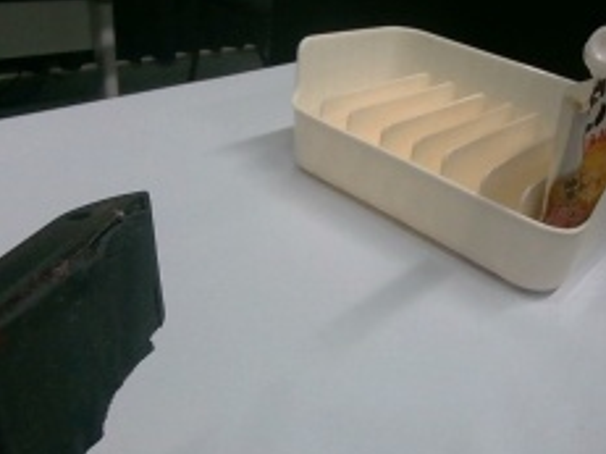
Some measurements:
Query: Can you tell how far the rack located at x=447, y=164 is from the camera, in mm?
Result: 331 millimeters
